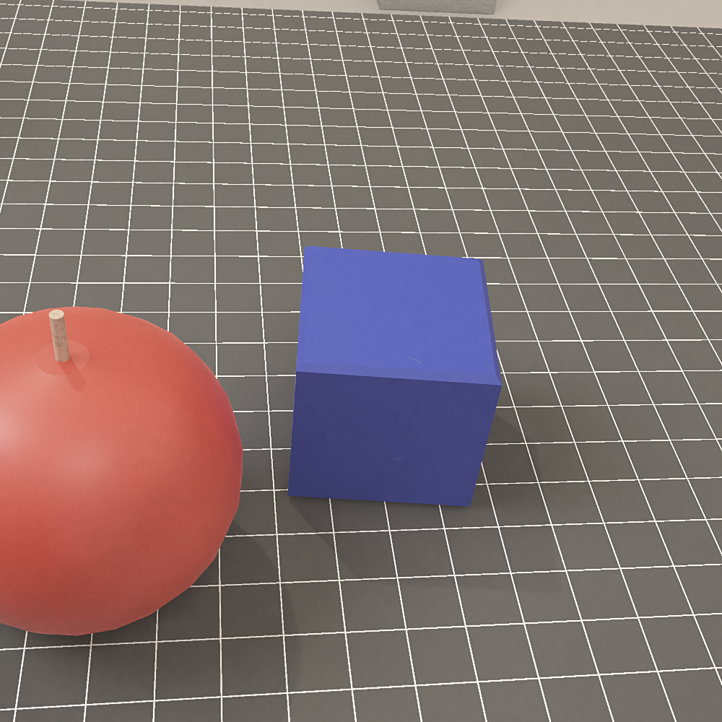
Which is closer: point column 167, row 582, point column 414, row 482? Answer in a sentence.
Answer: I'd say point column 167, row 582.
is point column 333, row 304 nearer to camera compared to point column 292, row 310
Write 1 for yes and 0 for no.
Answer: 1
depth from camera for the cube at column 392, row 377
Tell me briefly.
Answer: 0.210 m.
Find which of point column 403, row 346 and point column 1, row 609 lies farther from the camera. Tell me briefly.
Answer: Looks like point column 403, row 346.
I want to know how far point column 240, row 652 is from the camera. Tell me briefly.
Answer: About 0.207 m.
